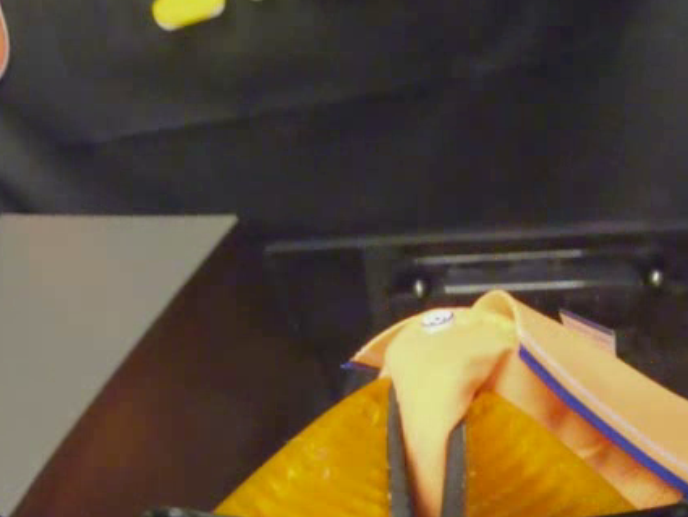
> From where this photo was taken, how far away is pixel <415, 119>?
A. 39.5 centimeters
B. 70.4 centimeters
B.
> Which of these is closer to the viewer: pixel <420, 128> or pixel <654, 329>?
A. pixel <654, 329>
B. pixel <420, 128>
A.
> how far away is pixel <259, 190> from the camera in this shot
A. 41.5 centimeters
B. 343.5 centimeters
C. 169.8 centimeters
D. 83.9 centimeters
D.
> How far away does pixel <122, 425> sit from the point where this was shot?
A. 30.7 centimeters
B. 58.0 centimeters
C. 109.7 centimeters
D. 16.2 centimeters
A.
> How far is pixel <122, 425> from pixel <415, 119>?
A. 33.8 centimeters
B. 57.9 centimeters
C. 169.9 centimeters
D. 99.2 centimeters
B.
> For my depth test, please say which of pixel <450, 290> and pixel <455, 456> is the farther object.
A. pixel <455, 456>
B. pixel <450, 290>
B.
